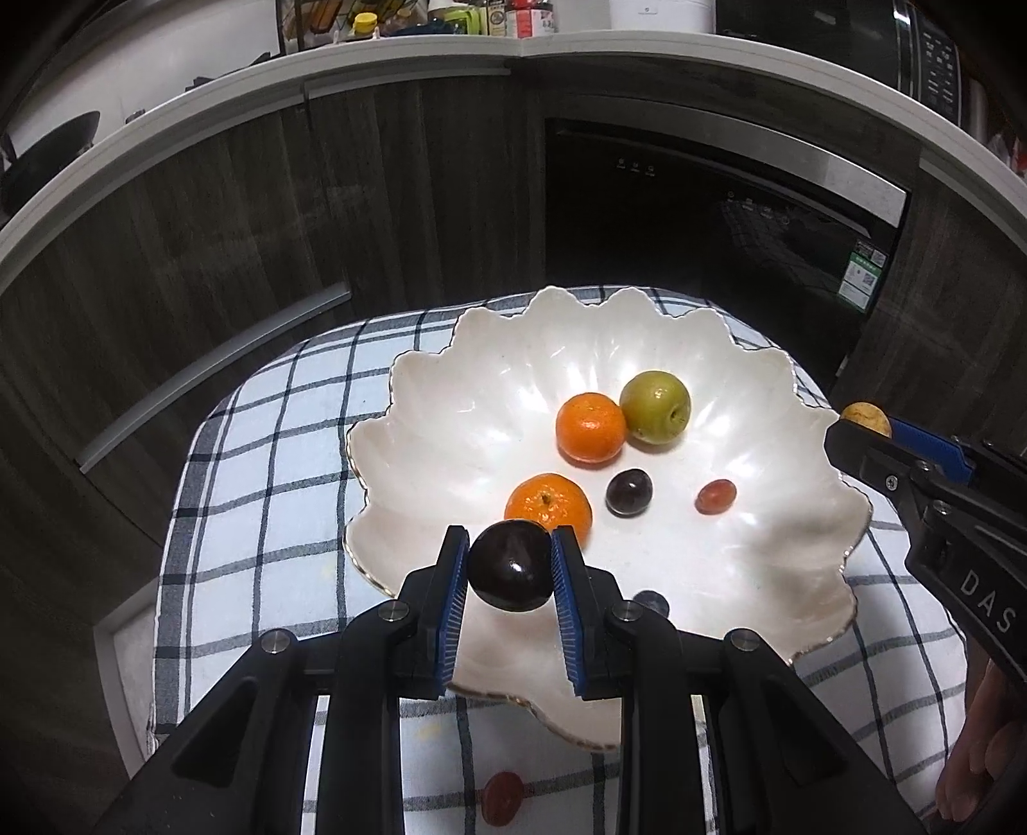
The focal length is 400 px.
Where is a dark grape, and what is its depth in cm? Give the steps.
Location: (630, 492)
Opposite edges: (628, 469), (628, 518)
Span in the image = 518 - 469 = 49 px
Actual span: about 2.8 cm
Distance from the camera = focal length * actual span / span in the image = 400 * 2.8 / 49 = 22.9 cm
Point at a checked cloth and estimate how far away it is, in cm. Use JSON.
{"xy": [257, 463], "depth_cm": 26.1}
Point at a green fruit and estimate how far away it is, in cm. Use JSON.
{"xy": [655, 406], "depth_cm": 22.9}
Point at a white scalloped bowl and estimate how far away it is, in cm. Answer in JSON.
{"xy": [790, 534], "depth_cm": 18.4}
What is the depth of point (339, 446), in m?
0.272
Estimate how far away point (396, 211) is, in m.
0.543
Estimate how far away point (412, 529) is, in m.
0.193
